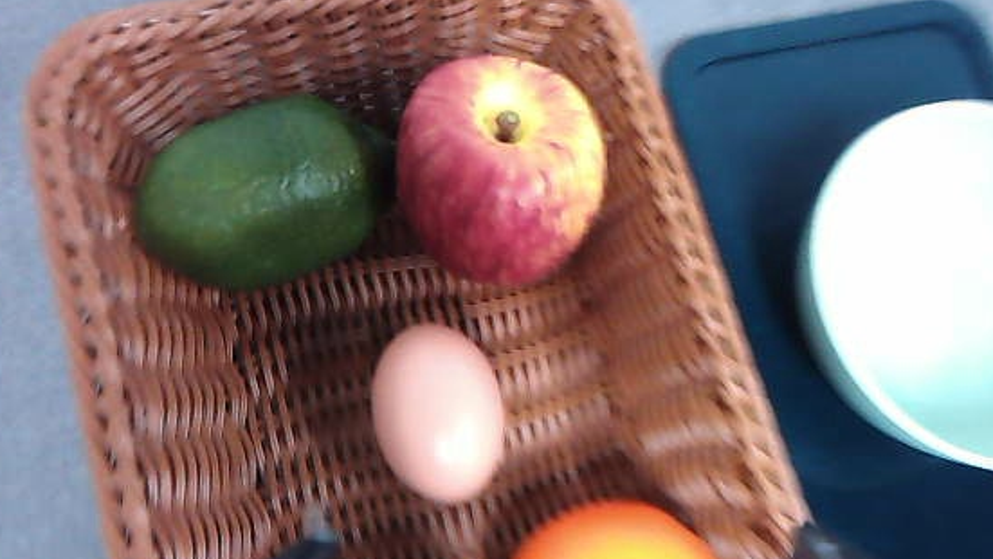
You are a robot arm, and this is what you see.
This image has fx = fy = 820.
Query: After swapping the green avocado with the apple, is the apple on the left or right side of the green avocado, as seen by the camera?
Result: Left.
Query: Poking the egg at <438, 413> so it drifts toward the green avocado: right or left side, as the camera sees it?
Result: Right.
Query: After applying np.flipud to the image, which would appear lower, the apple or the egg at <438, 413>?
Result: The apple.
